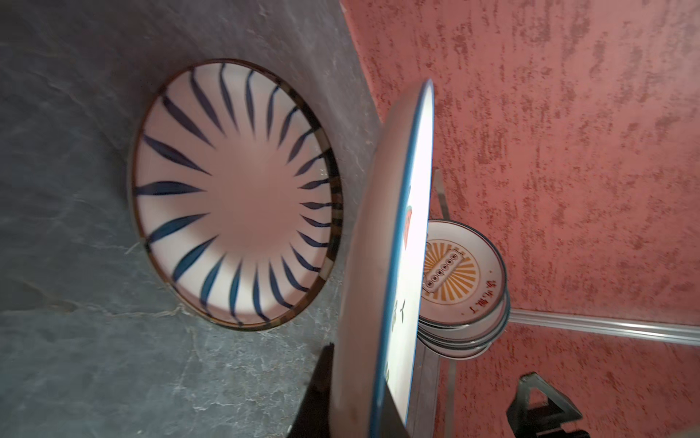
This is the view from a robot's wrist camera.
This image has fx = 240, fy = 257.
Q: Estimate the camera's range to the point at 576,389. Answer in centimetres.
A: 70.0 centimetres
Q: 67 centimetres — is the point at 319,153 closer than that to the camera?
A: Yes
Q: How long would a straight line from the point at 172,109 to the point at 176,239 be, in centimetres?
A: 7.8 centimetres
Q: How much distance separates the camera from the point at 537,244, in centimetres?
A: 63.6 centimetres
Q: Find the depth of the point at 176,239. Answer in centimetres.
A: 15.7 centimetres
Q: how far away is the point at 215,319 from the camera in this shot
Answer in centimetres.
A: 16.8 centimetres
